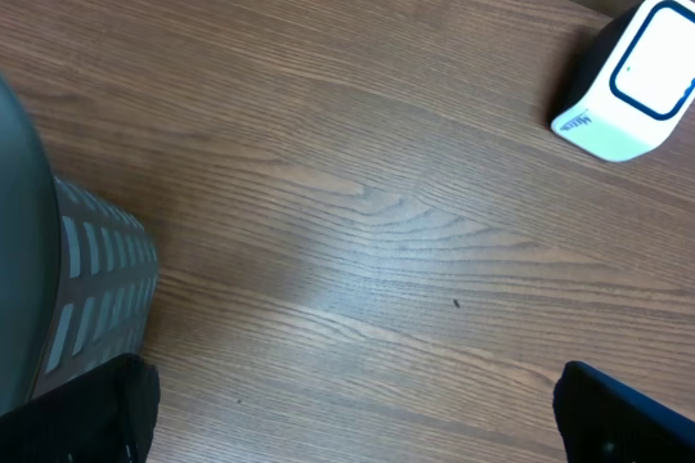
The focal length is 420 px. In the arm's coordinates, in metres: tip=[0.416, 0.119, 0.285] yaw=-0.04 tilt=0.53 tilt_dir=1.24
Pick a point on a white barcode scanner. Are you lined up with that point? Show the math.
White barcode scanner: at (657, 50)
Going straight down, the gripper lands at: (297, 284)
Error right in the image ≈ 0.301 m
Error up in the image ≈ 0.206 m
Image right, in the arm's axes = (cos(yaw), sin(yaw)) = (cos(-0.04), sin(-0.04)) = (0.999, -0.040)
Image up, in the arm's axes = (-sin(yaw), cos(yaw)) = (0.040, 0.999)
Move = error right × image right + error up × image up = 0.301 × (0.999, -0.040) + 0.206 × (0.040, 0.999) = (0.309, 0.194) m
Goal = tip + move = (0.416, 0.119) + (0.309, 0.194) = (0.725, 0.313) m
Distance to move = √(0.309² + 0.194²) = 0.365 m
Lined up (within 0.02 m)? 0.365 ≥ 0.02, so no
